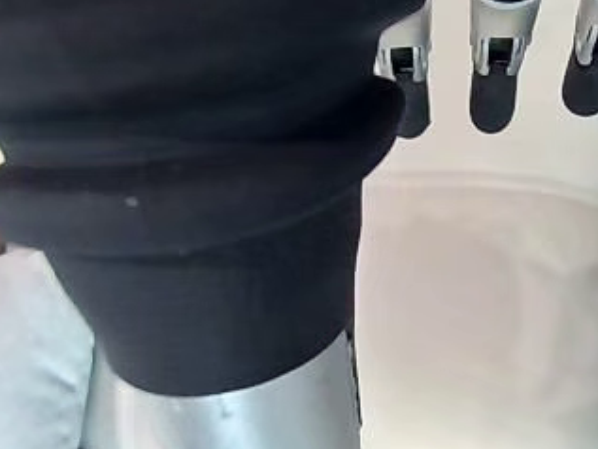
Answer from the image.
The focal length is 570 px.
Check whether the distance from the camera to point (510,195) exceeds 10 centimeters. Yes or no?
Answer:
Yes
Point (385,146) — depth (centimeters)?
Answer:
It's 6.5 centimeters away.
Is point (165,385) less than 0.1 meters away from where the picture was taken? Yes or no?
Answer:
Yes
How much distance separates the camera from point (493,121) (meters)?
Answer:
Around 0.181 meters.
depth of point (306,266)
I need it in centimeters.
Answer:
Estimated at 6.5 centimeters.
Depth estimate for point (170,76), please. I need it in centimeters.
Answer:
About 5.1 centimeters from the camera.
